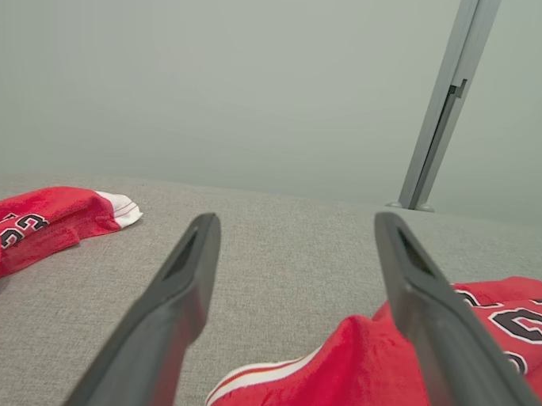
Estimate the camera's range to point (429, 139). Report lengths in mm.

The camera is 725 mm from point (429, 139).

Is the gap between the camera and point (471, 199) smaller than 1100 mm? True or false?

True

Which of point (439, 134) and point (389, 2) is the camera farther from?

That's point (439, 134).

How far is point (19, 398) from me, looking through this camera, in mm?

Estimated at 218 mm.

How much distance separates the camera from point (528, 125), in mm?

About 704 mm.

